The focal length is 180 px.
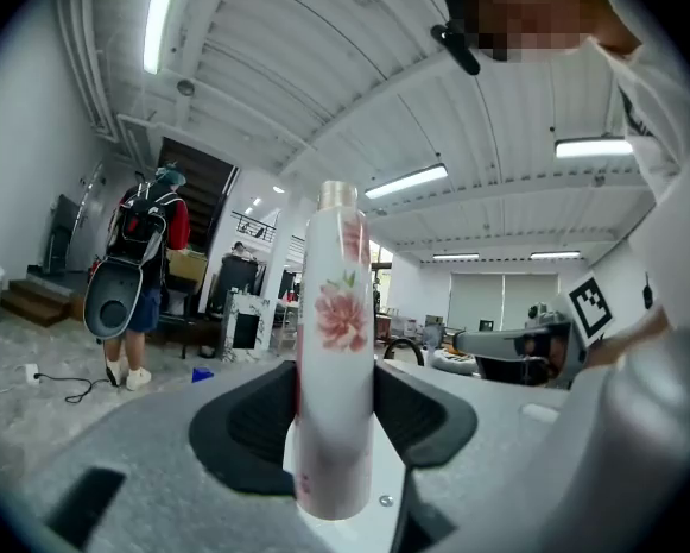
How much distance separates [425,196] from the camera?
2.817 m

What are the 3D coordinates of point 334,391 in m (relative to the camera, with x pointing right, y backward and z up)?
(-0.004, -0.075, -0.054)

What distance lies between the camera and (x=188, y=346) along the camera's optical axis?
171.7 cm

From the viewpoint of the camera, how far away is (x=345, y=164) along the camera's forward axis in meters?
2.435

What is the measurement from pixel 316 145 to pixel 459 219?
302.4 centimetres

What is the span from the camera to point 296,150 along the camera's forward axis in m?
2.234

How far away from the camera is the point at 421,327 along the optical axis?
5.973m

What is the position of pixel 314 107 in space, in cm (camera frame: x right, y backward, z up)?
(-31.8, -152.4, 187.8)

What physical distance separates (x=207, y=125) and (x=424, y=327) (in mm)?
7284

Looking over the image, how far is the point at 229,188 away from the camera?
2.746 m

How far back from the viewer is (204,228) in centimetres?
316.8

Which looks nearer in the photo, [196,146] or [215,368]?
[215,368]

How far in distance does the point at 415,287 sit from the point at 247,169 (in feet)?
19.946

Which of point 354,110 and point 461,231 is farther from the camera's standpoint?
point 461,231

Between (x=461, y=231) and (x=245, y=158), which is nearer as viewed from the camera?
(x=245, y=158)

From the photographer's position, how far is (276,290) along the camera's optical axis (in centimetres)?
262.9

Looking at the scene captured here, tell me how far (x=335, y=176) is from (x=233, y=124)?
5.691ft

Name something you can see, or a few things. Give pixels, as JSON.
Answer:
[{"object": "bottle", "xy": [333, 366]}, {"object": "backpack", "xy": [146, 259]}]
